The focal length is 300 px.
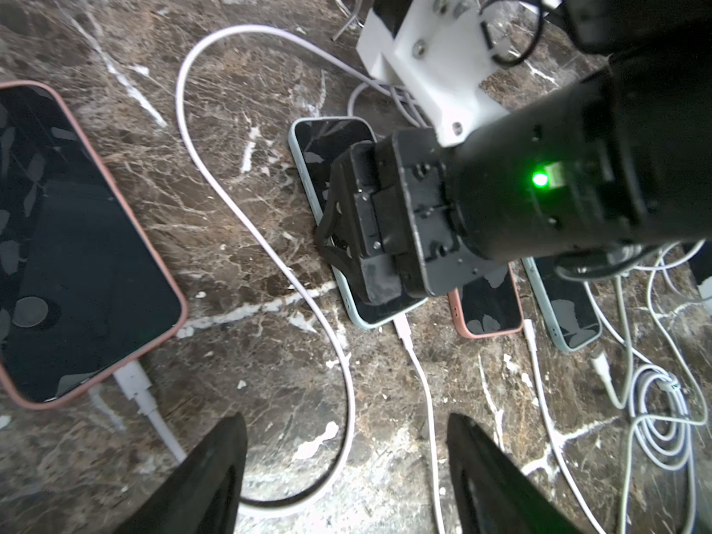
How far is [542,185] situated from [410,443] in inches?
6.93

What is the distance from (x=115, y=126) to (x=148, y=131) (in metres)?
0.017

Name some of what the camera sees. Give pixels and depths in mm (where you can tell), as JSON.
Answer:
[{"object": "white charging cable", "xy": [404, 330]}, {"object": "pink-cased phone", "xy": [40, 240], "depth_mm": 139}]

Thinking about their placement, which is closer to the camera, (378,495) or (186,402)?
(186,402)

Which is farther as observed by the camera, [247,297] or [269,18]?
[269,18]

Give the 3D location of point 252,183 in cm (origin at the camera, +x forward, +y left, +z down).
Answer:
(20.4, 7.3, -5.4)

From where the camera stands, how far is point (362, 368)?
0.204 meters

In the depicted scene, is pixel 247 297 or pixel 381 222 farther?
pixel 247 297

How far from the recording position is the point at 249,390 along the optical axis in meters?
0.170

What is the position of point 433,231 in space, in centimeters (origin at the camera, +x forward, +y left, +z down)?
(12.3, -3.1, -1.4)

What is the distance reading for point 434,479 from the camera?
20.6cm

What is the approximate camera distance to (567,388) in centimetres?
29.1

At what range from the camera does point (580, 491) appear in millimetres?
262

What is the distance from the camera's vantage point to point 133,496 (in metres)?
0.137

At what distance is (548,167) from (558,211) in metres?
0.013

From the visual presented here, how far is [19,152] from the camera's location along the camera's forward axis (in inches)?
5.64

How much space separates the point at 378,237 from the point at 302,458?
12.9 cm

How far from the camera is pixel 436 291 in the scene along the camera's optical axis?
12.4 cm
